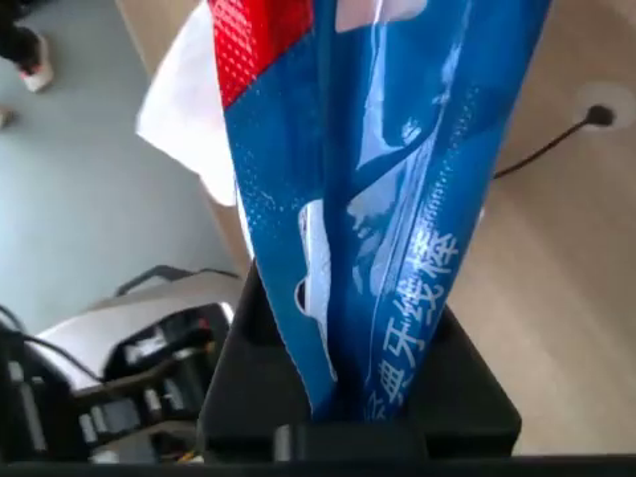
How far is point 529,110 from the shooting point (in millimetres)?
443

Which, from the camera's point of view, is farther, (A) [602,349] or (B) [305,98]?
(A) [602,349]

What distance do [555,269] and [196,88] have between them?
348mm

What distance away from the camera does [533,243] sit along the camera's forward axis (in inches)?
15.87

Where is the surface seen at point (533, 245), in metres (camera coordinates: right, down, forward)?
(0.193, 0.007, 0.402)

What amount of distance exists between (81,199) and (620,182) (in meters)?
1.41

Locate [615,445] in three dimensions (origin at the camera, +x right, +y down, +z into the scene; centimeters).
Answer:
(22.8, 16.0, 34.8)

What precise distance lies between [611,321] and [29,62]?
1821mm

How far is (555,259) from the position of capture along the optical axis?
39.6cm

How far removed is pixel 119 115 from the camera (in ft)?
4.69

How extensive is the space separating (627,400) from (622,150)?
22.1 cm

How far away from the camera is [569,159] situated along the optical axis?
42.1 centimetres

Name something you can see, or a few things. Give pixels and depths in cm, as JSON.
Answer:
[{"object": "packet", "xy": [380, 227], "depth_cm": 6.5}]

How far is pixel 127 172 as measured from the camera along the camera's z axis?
1.35 meters

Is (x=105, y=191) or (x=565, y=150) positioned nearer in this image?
(x=565, y=150)

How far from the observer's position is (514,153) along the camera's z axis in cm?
43.2

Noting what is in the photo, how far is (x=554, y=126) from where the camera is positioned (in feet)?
1.42
